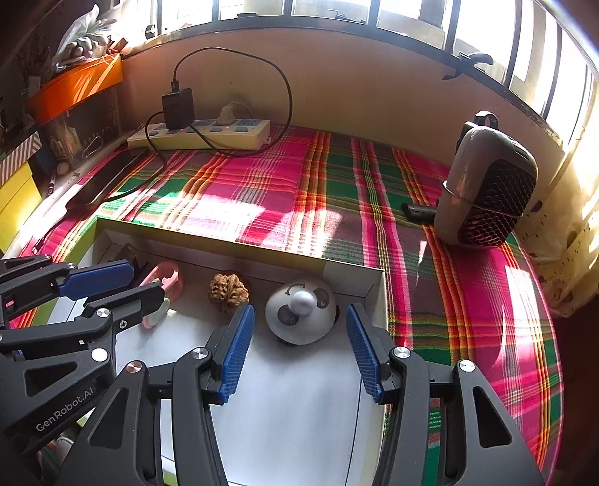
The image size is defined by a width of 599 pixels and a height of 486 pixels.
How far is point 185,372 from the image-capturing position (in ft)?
0.209

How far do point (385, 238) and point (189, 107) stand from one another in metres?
0.359

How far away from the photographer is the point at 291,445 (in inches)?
3.79

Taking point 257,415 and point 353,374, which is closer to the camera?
point 257,415

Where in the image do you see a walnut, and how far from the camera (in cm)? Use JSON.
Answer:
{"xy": [228, 292], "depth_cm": 13.2}

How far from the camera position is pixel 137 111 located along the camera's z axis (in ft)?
1.219

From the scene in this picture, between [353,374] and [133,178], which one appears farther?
[133,178]

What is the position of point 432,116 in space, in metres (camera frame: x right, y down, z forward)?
(0.242, -0.242, 0.309)

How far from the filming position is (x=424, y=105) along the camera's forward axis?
299 millimetres

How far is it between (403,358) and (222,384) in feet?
0.212

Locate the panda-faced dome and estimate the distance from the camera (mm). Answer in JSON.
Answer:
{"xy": [300, 310], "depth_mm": 132}

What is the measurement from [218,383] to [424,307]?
0.163 metres

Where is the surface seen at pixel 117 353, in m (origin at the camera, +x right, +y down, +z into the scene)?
(-0.128, 0.073, 0.114)

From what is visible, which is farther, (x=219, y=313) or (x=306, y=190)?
(x=306, y=190)

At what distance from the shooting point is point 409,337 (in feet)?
0.481

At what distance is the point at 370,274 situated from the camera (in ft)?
0.467

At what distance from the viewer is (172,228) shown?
7.58 inches

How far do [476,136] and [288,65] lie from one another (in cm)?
32.3

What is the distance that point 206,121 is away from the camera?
0.328m
